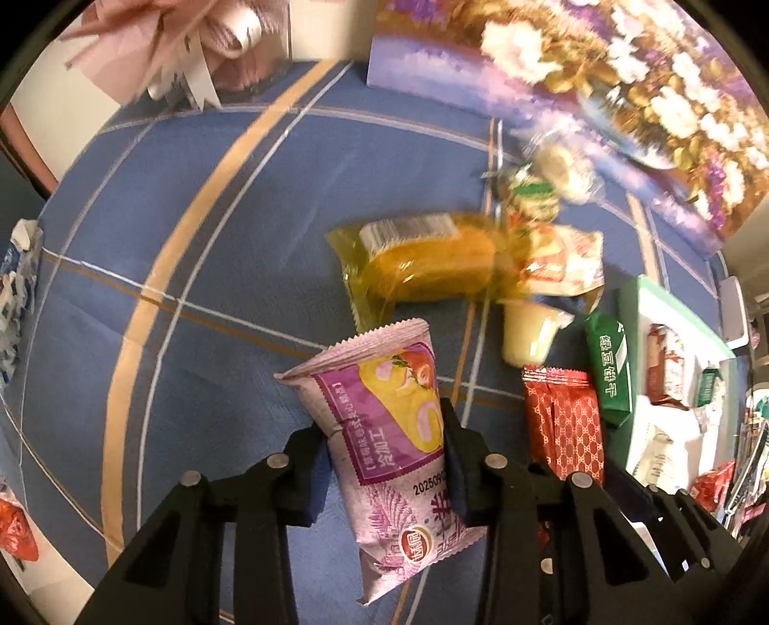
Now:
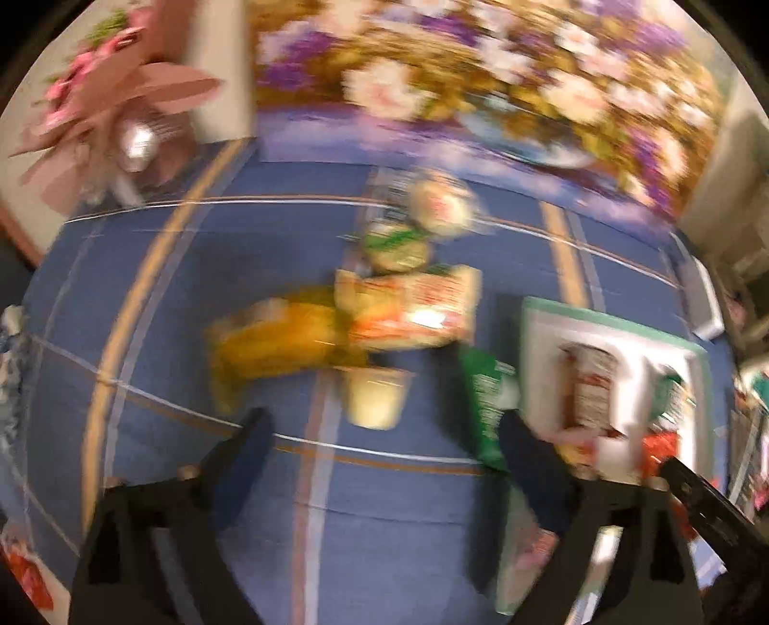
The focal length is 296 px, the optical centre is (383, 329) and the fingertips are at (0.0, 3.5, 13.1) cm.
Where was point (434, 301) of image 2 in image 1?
[587, 256]
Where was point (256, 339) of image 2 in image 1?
[430, 253]
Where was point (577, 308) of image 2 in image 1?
[667, 295]
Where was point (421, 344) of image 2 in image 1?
[562, 295]
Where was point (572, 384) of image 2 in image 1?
[662, 359]
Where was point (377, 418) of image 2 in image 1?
[536, 358]
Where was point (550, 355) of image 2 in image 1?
[644, 330]
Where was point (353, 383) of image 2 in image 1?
[523, 319]
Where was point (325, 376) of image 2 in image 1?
[475, 310]
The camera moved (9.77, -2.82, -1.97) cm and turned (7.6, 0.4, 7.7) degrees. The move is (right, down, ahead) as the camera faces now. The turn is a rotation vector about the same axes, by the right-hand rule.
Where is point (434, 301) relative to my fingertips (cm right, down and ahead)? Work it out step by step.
Match in image 1: (587, 256)
Lens distortion: too large to triangulate
Depth by eye ≈ 18.8 cm
Right of the camera = (x - centre x) * depth / focal length = (434 - 383) * 18.8 / 296 = 3.2 cm
Down from the camera = (y - centre y) * depth / focal length = (301 - 329) * 18.8 / 296 = -1.8 cm
Offset = (right, down, depth) - fingertips = (3.2, -1.8, 18.8) - (0.0, 3.5, 13.1) = (3.2, -5.3, 5.7) cm
Between the fingers? no
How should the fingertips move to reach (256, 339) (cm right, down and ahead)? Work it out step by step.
Match in image 1: (430, 253)
Lens distortion: small
With the camera's turn undone = (430, 253) rotated by (-7.6, -0.4, -7.7) degrees = (419, 288)
Disparity in x = 419 - 256 = 163 px
Pixels from centre = 419 - 383 = 36 px
Depth = (focal length * move right - pixels from centre * move ahead) / disparity = (296 * 9.77 - 36 * (-1.97)) / 163 = (2891.92 - (-70.92)) / 163 = 2962.84 / 163 = 18.2 cm
Right of the camera ≈ -8.3 cm
Down from the camera ≈ 0.6 cm
Offset = (right, down, depth) - fingertips = (-8.3, 0.6, 18.2) - (0.0, 3.5, 13.1) = (-8.3, -2.9, 5.1) cm
Between the fingers? no
